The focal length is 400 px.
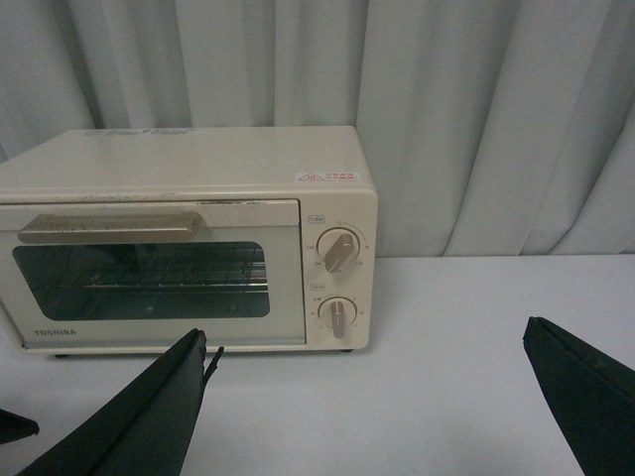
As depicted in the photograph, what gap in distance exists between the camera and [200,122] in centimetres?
47.2

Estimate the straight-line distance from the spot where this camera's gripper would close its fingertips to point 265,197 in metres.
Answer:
0.222

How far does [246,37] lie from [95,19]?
0.533 feet

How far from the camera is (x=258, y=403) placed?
1.231 ft

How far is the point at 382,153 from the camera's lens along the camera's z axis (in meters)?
0.491

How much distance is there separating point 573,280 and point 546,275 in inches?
1.39

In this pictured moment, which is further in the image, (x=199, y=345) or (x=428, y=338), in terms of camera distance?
(x=428, y=338)

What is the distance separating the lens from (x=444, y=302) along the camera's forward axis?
19.77 inches

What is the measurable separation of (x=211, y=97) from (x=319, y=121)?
0.423 ft

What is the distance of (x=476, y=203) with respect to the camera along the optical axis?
1.712 ft

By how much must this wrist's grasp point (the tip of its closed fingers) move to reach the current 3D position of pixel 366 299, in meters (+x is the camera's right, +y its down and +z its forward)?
(0.037, 0.030, 0.264)

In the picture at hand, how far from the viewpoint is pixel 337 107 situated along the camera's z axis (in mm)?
471

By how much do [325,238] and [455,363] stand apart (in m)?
0.211

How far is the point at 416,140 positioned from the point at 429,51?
101mm

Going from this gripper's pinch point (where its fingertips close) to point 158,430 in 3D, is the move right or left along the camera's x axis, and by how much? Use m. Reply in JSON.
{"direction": "left", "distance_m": 0.039}

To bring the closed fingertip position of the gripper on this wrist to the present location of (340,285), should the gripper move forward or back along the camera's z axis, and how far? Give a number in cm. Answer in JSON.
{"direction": "forward", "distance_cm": 25.3}

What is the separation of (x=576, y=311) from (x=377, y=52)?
0.394 m

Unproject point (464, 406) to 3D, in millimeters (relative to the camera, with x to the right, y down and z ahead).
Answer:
(139, 155, 371)

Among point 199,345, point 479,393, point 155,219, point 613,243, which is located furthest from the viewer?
point 613,243

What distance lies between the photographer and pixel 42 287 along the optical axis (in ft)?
1.170

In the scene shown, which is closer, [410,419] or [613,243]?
[410,419]

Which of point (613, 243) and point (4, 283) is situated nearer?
point (4, 283)

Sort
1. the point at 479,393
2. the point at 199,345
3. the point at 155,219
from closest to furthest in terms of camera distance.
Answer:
the point at 199,345 → the point at 155,219 → the point at 479,393

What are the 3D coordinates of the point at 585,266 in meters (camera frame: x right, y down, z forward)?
(0.389, 0.034, 0.569)

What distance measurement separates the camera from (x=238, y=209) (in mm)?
310

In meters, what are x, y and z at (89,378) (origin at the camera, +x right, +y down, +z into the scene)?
(-0.233, 0.139, 0.400)

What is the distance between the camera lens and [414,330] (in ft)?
1.507
